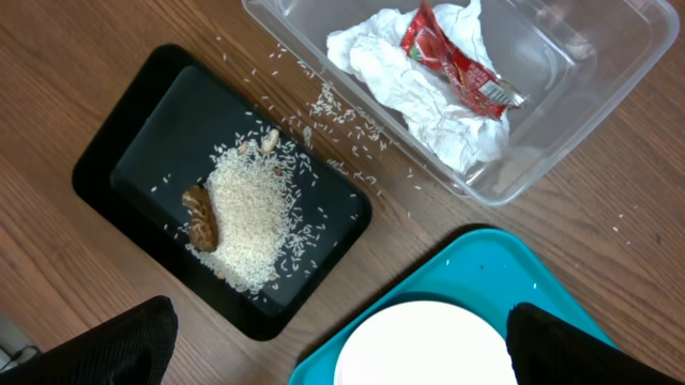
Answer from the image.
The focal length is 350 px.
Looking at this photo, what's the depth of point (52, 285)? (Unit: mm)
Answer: 403 mm.
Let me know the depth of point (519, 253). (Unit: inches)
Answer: 13.6 in.
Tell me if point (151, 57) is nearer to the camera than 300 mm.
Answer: No.
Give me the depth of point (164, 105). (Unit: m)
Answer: 0.376 m.
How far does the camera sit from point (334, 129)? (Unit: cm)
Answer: 36.4 cm.
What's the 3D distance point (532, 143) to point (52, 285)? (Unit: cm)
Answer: 54.6 cm.
